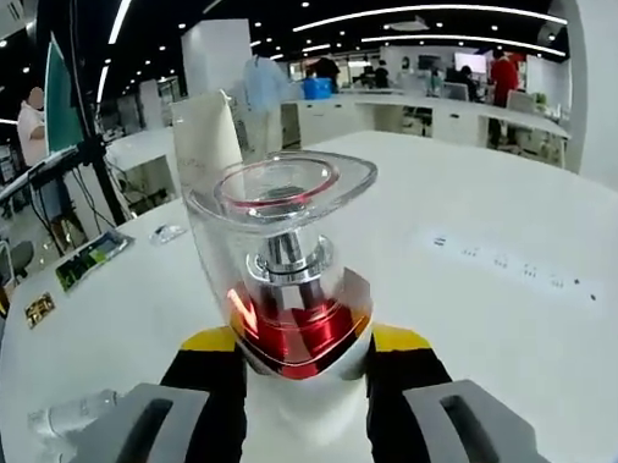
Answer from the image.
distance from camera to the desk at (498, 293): 202 mm
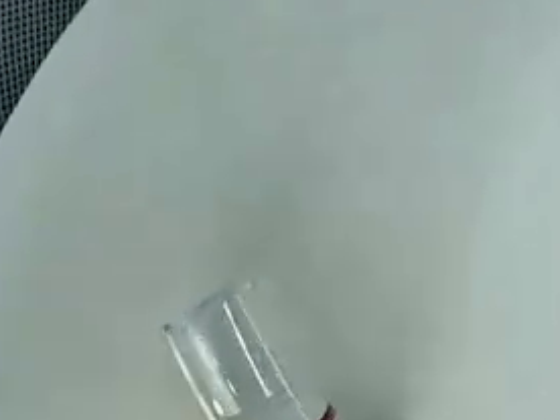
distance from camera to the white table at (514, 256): 120 mm
